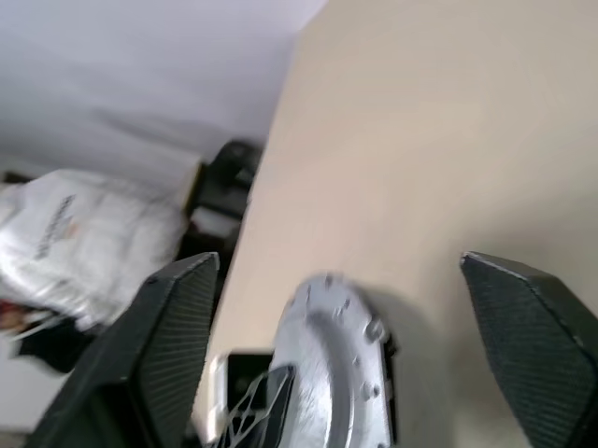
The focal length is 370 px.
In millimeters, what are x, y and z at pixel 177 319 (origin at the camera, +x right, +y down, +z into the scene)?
(-22, 18, 71)

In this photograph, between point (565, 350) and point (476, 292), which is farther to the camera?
point (476, 292)

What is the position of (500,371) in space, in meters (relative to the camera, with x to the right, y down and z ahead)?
(0.046, 0.033, 0.082)

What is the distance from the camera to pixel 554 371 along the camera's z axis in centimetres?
6.6

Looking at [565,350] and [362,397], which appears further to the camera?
[362,397]

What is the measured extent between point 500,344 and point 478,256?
23mm

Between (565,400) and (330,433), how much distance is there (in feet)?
0.257

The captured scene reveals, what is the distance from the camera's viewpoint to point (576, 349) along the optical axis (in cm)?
6.0

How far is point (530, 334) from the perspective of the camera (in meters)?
0.071

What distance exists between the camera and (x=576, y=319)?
63 mm

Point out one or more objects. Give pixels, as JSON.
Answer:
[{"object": "white bag", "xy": [69, 246]}]

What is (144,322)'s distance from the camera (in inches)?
2.47

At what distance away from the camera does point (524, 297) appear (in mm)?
73

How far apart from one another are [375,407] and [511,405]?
0.048m

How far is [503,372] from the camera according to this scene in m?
0.080

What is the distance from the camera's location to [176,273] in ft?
0.255

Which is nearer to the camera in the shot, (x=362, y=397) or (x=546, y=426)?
(x=546, y=426)
